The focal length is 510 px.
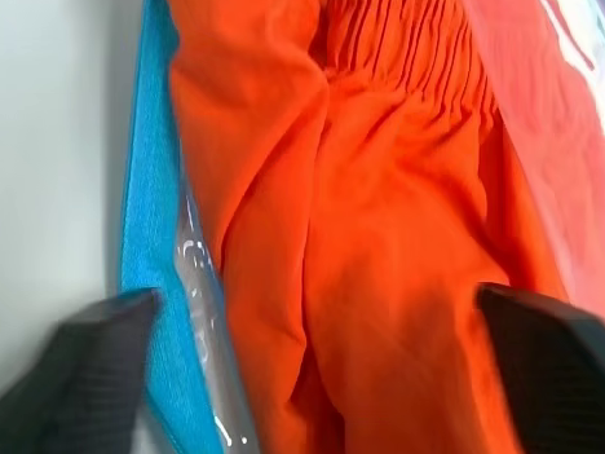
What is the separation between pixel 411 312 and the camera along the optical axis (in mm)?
105

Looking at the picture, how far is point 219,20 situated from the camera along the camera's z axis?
0.341ft

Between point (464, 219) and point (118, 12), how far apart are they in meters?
0.098

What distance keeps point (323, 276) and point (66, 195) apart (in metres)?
0.055

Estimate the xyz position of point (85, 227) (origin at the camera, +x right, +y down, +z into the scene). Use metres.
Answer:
(-0.044, 0.000, 0.104)

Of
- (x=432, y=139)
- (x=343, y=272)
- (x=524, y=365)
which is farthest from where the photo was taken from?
(x=432, y=139)

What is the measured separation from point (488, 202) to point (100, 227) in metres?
0.099

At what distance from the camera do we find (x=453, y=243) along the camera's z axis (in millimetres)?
124

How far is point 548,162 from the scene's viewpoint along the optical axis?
0.157 meters

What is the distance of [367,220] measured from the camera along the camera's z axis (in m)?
0.115

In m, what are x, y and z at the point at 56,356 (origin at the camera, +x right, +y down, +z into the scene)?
(-0.034, 0.018, 0.068)

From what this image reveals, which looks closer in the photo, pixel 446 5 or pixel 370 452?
pixel 370 452

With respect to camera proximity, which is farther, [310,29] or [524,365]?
[310,29]

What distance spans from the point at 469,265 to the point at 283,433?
0.060m

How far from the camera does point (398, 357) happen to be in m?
0.100

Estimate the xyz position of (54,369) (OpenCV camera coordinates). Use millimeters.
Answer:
(-33, 19, 66)

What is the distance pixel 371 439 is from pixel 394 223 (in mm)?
48

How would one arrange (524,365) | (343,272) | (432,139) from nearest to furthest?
(524,365)
(343,272)
(432,139)

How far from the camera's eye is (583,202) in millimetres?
161

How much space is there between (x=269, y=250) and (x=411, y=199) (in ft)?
0.145

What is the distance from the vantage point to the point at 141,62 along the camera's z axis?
115 millimetres

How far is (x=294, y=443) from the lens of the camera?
94 millimetres

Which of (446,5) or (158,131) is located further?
(446,5)
